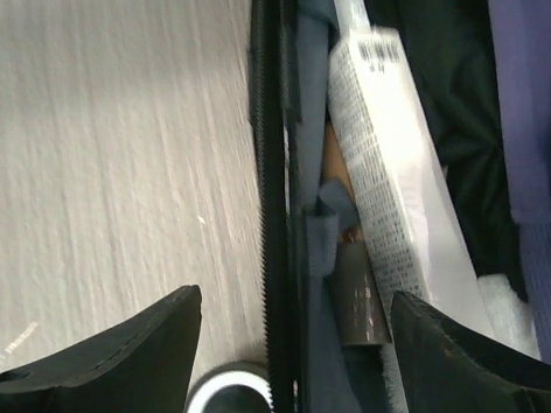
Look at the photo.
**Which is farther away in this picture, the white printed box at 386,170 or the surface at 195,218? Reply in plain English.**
Of the white printed box at 386,170 and the surface at 195,218, the one sitting further away is the surface at 195,218.

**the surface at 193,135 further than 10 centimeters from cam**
Yes.

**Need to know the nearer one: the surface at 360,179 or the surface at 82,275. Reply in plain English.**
For the surface at 360,179 versus the surface at 82,275, closer to the camera is the surface at 360,179.

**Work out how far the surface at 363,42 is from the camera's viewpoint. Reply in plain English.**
Along the camera's viewing axis, the surface at 363,42 is 19.9 centimeters out.

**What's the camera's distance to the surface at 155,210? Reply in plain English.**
Measured from the camera, the surface at 155,210 is 28.5 centimeters away.

